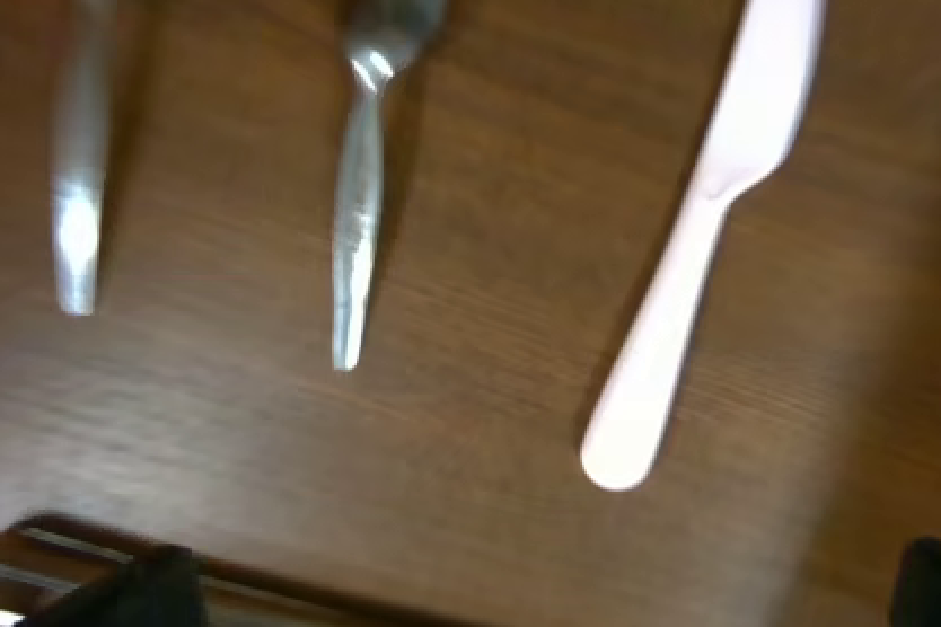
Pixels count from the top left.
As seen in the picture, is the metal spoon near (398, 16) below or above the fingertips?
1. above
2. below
1
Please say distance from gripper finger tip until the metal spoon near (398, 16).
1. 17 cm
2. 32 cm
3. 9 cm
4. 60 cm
1
